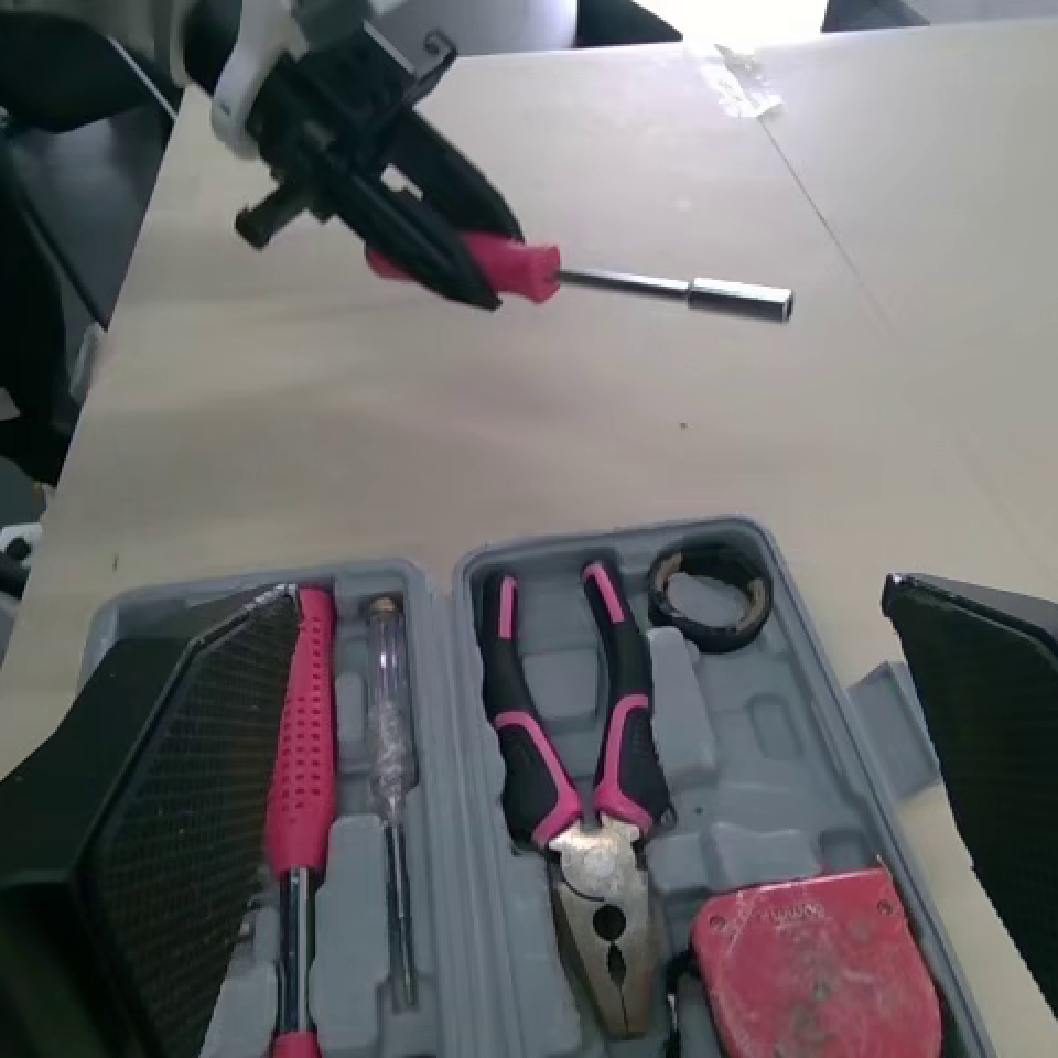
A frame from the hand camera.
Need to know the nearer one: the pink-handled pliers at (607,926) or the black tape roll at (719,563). the pink-handled pliers
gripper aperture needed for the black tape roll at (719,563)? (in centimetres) 4.3 centimetres
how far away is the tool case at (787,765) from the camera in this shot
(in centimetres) 27.3 centimetres
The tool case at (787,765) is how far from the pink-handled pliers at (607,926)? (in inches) 3.2 inches
